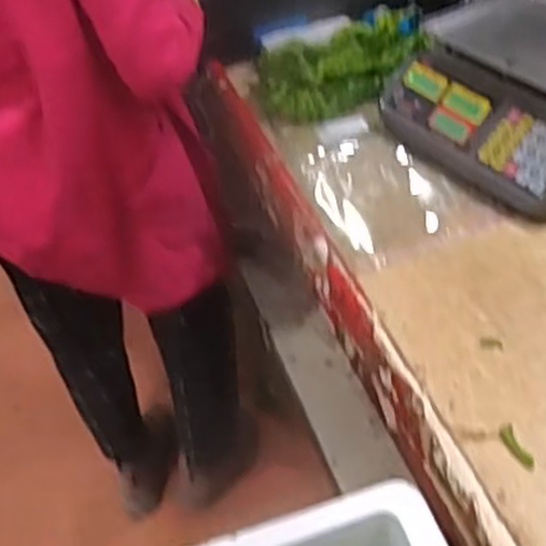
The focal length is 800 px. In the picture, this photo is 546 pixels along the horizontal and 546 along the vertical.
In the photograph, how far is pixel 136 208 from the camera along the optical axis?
3.782 ft

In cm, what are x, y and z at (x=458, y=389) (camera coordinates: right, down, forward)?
(18.3, 11.3, 80.6)

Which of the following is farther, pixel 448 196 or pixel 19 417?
pixel 19 417

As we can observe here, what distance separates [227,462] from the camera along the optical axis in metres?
1.867

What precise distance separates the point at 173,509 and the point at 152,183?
0.925 metres

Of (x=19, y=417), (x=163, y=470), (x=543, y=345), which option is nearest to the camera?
(x=543, y=345)

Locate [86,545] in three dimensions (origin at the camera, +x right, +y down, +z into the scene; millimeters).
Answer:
(-411, 595, 1865)

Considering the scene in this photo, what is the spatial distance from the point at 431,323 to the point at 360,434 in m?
0.444

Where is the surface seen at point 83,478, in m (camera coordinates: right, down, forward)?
(-0.441, 0.473, 1.948)

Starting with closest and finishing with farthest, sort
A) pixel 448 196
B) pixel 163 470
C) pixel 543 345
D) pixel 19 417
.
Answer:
1. pixel 543 345
2. pixel 448 196
3. pixel 163 470
4. pixel 19 417

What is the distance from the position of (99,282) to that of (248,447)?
2.709ft

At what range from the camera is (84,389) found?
5.326 feet

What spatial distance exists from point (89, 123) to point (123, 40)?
118mm

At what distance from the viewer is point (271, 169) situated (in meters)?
1.090

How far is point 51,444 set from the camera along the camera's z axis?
2020 millimetres

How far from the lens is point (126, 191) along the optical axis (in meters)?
1.130

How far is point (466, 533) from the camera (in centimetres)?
68.9

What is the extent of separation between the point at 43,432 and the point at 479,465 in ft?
4.979

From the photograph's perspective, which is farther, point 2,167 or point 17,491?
point 17,491

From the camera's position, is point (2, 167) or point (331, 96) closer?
point (2, 167)

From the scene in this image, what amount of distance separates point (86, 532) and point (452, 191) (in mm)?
1246

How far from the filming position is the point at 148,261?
1.219 m

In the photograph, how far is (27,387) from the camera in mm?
2124
